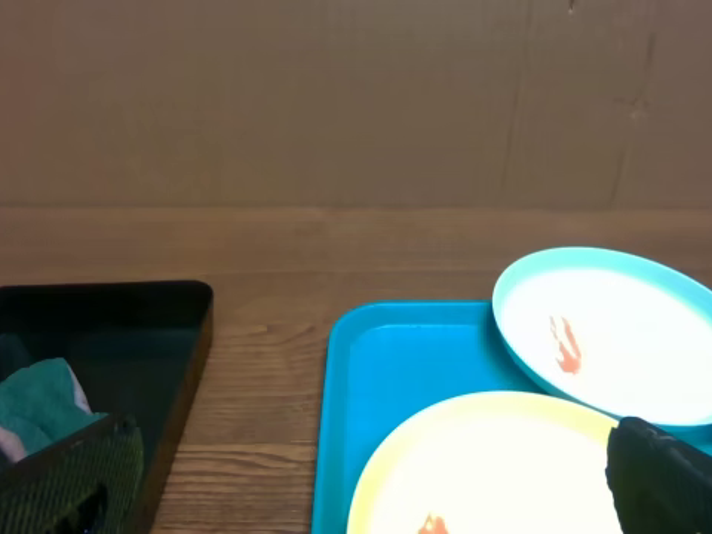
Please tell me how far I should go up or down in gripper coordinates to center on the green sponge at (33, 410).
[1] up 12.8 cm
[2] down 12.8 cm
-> 2
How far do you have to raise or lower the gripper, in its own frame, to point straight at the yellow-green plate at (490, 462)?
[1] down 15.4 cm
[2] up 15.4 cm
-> 1
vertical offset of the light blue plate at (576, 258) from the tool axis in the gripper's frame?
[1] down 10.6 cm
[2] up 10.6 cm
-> 1
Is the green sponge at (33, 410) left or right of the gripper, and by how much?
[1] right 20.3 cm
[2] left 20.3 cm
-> 2
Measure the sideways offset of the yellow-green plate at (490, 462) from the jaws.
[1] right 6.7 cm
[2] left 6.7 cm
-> 1
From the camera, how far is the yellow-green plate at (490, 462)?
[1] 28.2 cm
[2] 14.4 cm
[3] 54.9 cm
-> 1
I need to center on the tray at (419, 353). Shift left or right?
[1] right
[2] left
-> 1
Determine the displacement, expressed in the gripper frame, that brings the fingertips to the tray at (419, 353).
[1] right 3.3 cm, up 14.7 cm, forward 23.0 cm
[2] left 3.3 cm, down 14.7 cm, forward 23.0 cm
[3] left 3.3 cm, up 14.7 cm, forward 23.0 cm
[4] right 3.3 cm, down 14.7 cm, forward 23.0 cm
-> 4
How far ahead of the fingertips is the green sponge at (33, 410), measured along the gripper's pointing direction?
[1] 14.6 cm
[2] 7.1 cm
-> 1
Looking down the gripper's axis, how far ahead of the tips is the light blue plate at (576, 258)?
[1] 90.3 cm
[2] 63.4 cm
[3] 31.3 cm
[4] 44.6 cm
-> 3
